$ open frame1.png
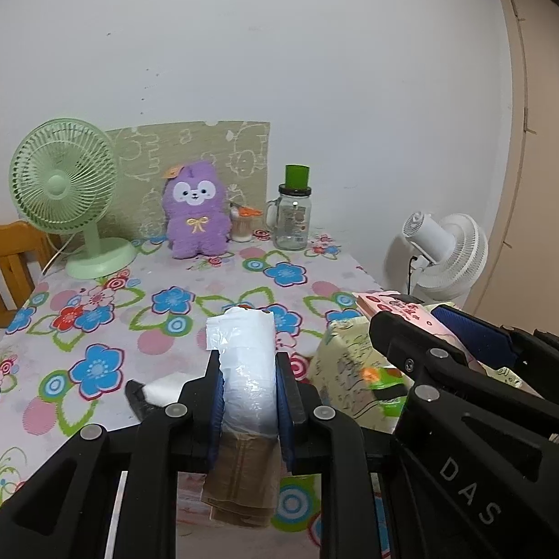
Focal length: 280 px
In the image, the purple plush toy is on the left.
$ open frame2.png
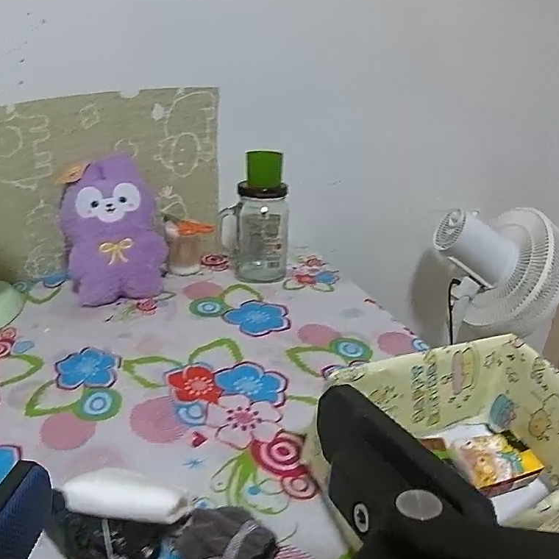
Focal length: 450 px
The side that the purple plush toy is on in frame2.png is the left.
